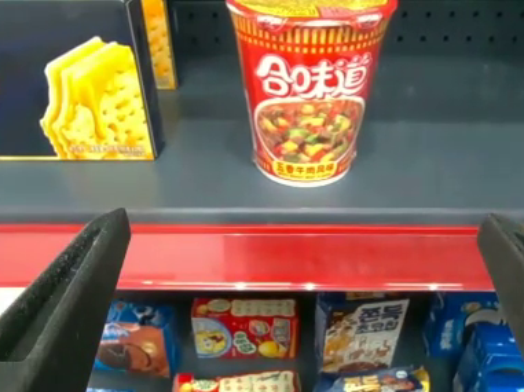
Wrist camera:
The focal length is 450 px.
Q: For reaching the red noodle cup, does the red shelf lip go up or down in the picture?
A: Up.
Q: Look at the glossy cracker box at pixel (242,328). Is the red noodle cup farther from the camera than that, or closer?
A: Closer.
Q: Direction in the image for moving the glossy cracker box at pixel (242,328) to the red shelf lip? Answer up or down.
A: Up.
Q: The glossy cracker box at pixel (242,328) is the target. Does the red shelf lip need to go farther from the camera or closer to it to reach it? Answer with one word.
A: Farther.
